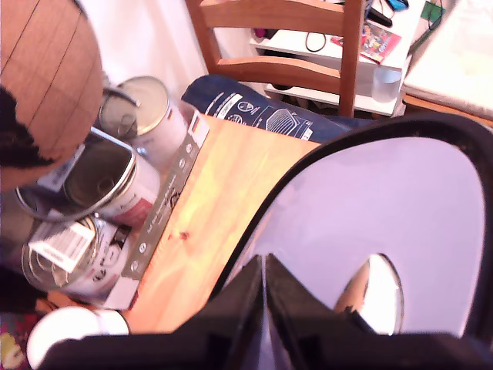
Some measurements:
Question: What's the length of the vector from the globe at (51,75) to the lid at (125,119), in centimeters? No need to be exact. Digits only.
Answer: 20

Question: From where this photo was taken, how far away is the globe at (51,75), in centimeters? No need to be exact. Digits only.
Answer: 26

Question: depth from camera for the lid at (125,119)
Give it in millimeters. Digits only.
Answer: 455

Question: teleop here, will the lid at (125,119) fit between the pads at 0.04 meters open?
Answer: no

